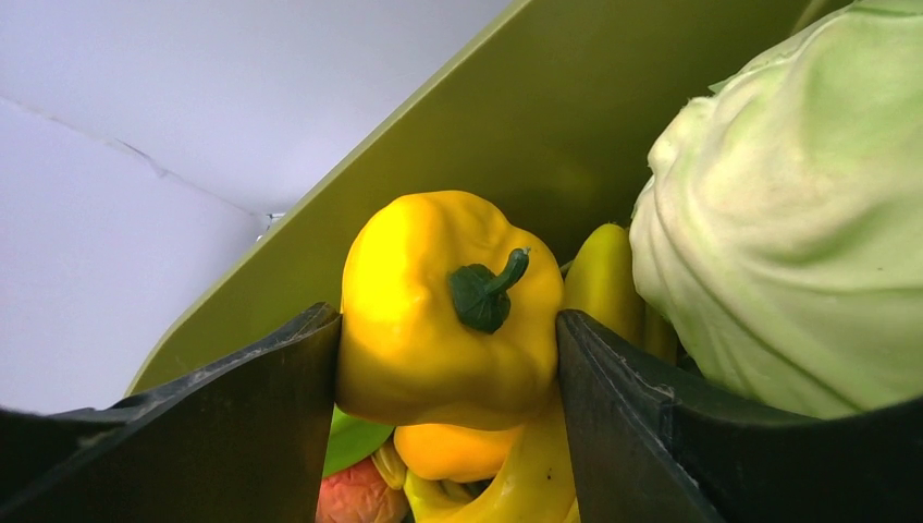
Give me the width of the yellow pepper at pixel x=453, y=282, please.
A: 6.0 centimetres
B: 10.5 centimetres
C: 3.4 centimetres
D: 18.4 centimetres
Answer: A: 6.0 centimetres
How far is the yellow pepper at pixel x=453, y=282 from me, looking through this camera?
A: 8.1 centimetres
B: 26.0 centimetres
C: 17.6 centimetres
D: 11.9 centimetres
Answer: D: 11.9 centimetres
